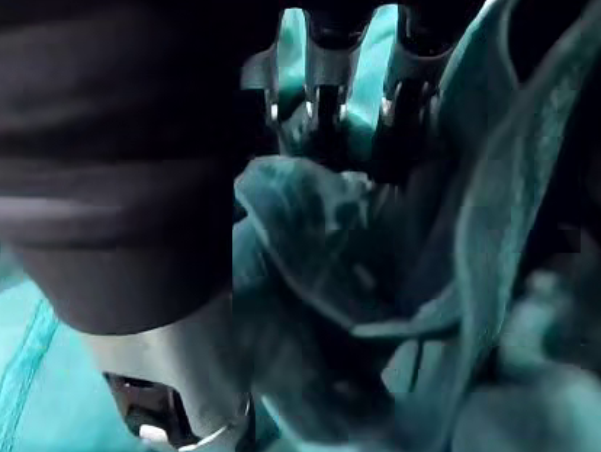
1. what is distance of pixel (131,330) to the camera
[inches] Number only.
2.4
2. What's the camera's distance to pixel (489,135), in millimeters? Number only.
99
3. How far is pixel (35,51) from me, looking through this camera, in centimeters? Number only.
4.5
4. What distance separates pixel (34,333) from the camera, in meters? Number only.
0.099
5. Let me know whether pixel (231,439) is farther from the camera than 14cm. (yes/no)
no
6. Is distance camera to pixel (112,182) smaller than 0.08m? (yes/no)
yes
